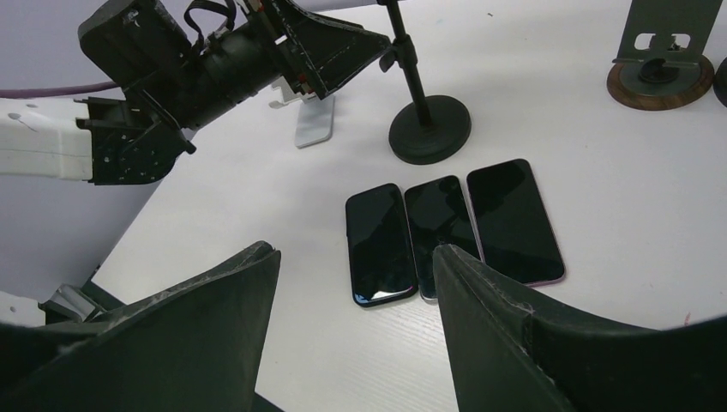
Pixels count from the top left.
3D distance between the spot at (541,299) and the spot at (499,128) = 41.7 centimetres
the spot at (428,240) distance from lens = 41.5 centimetres
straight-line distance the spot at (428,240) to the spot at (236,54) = 26.8 centimetres
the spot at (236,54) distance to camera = 31.2 centimetres
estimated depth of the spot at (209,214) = 61.1 centimetres
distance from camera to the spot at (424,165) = 48.3 centimetres
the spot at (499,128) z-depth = 46.5 centimetres
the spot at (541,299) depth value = 8.8 centimetres
